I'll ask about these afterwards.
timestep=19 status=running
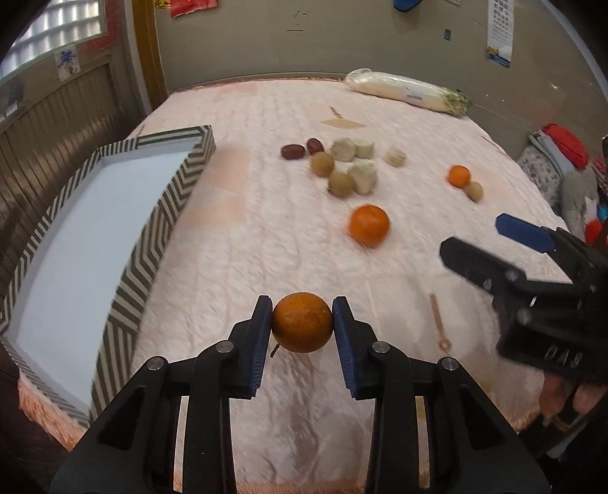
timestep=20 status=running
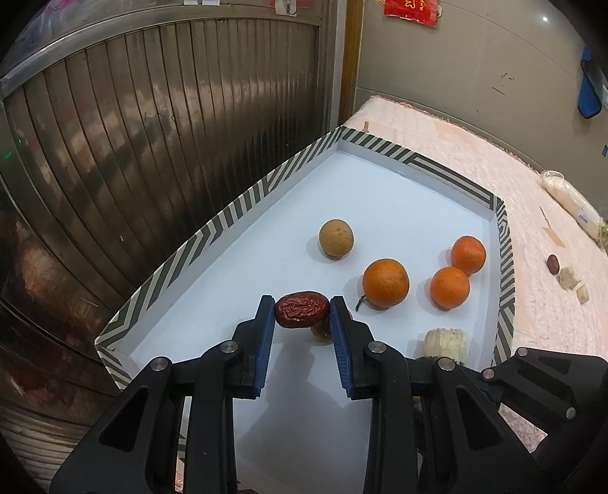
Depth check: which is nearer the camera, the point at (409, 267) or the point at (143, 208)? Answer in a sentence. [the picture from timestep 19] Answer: Looking at the point at (409, 267) and the point at (143, 208), what sits nearer the lens is the point at (409, 267).
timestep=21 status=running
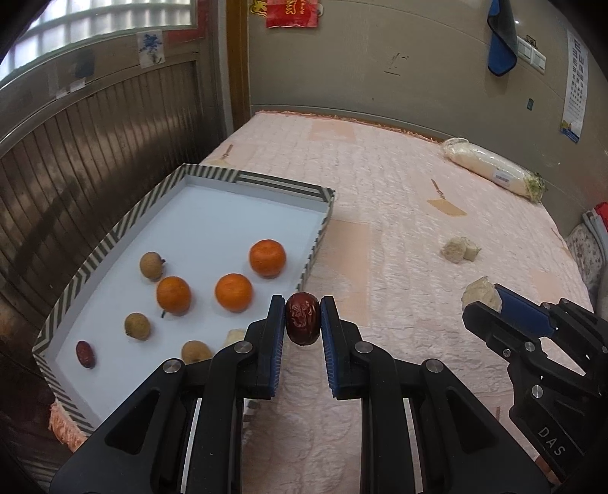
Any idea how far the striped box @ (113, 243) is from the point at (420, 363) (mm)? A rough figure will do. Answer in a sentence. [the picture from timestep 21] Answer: A string stretched from the striped box @ (113, 243) to the point at (420, 363) would measure 339 millimeters.
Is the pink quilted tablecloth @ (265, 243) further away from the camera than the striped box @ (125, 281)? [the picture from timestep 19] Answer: yes
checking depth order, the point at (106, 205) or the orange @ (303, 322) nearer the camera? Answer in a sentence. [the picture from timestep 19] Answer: Looking at the point at (106, 205) and the orange @ (303, 322), the camera sits closer to the orange @ (303, 322).
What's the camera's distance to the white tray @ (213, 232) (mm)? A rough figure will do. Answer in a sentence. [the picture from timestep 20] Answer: Along the camera's viewing axis, the white tray @ (213, 232) is 157 millimeters out.
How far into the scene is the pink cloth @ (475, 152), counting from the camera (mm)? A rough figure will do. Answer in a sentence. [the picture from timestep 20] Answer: The estimated depth of the pink cloth @ (475, 152) from the camera is 351 millimeters.
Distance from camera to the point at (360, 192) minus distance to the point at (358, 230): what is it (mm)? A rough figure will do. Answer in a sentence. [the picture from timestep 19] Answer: Along the optical axis, the point at (360, 192) lies beyond the point at (358, 230) by 47 millimeters.
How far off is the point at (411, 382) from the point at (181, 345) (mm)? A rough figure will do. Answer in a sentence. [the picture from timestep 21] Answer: A string stretched from the point at (181, 345) to the point at (411, 382) would measure 175 millimeters.
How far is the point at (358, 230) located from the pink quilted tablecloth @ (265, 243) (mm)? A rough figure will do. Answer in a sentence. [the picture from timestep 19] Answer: The straight-line distance between the point at (358, 230) and the pink quilted tablecloth @ (265, 243) is 74 millimeters.
